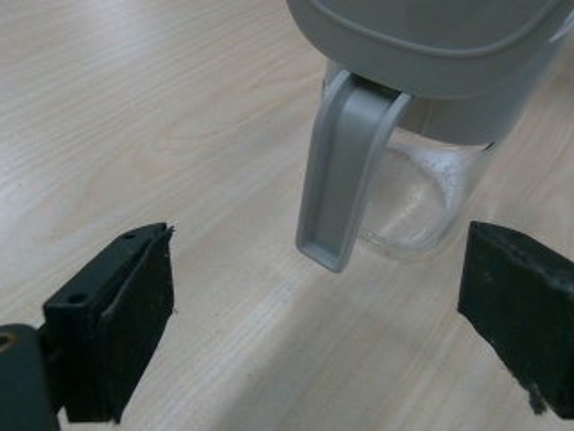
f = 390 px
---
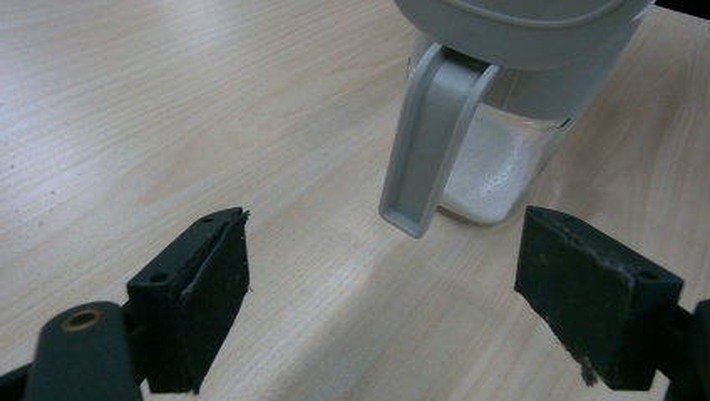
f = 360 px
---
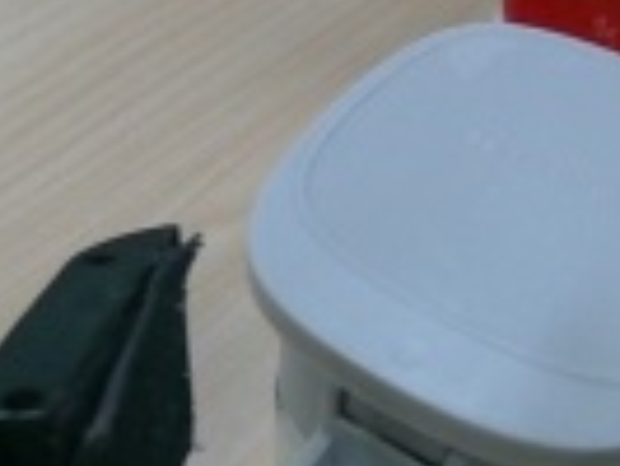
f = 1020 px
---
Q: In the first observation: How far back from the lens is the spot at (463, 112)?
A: approximately 12 cm
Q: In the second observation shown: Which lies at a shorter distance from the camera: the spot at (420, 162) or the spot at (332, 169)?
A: the spot at (420, 162)
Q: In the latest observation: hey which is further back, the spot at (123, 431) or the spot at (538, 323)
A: the spot at (538, 323)
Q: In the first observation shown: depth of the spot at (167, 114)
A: approximately 25 cm
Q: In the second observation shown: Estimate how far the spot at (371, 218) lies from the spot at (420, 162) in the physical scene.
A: approximately 6 cm
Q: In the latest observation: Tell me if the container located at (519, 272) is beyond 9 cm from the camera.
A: yes
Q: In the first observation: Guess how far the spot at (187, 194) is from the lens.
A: approximately 21 cm
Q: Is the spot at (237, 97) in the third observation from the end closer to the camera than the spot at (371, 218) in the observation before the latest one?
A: no
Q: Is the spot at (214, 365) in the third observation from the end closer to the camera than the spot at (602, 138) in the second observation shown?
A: yes
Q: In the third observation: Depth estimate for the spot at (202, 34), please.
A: approximately 38 cm
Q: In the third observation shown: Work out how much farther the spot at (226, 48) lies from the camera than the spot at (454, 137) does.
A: approximately 20 cm
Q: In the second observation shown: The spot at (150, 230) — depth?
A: approximately 17 cm
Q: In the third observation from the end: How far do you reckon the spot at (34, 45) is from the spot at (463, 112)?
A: approximately 32 cm
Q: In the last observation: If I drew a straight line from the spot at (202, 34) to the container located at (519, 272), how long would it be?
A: approximately 25 cm
